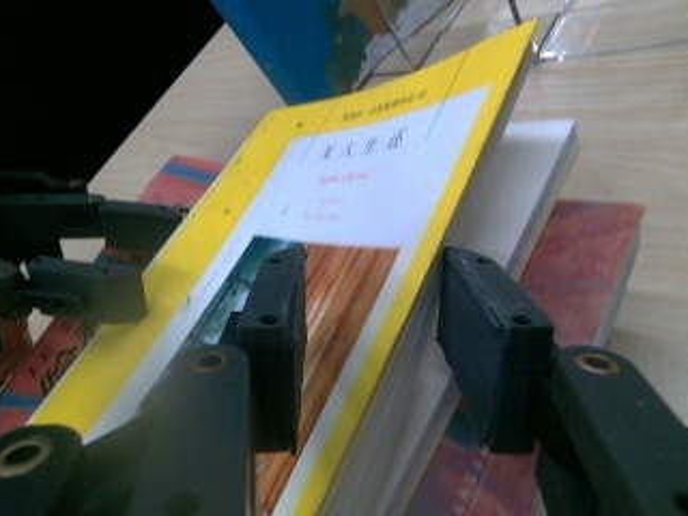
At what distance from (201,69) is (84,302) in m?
0.433

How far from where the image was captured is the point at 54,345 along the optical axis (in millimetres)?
228

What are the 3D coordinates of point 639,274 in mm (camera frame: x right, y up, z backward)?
(106, -6, -170)

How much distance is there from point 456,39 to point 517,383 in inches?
11.51

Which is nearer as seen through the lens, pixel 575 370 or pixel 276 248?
pixel 575 370

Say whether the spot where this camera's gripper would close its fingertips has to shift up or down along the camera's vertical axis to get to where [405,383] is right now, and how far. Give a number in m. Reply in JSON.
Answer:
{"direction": "down", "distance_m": 0.019}

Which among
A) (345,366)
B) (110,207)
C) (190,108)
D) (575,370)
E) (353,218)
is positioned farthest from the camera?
(190,108)

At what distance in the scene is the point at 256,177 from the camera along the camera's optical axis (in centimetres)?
19.5

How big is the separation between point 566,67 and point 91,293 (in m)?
0.248

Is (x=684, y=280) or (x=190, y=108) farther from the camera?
(x=190, y=108)

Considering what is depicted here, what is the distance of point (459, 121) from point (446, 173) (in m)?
0.017

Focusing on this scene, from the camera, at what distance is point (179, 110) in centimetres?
48.9

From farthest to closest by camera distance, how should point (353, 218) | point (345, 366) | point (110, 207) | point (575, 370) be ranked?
point (110, 207) > point (353, 218) > point (345, 366) > point (575, 370)

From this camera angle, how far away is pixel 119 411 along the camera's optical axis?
151 mm

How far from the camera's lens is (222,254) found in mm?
176

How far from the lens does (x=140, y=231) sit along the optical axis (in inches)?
8.45

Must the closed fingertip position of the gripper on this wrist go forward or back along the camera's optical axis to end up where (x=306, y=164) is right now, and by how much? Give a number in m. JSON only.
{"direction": "forward", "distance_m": 0.062}

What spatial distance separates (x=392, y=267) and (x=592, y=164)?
15.1cm

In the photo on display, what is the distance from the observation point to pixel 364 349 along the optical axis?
0.090m

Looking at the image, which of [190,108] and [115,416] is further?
[190,108]

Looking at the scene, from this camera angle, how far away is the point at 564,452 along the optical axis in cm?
6.4

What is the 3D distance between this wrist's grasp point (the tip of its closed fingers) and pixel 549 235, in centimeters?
5.5

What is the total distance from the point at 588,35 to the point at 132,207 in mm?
249

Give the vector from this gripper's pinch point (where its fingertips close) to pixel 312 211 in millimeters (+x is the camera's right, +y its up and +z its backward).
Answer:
(-16, 22, -41)

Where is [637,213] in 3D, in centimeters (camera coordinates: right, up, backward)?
(7.5, 1.1, -12.1)

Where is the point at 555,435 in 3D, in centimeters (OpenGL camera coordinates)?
(2.9, -2.5, -6.6)

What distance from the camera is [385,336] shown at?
8.9 centimetres
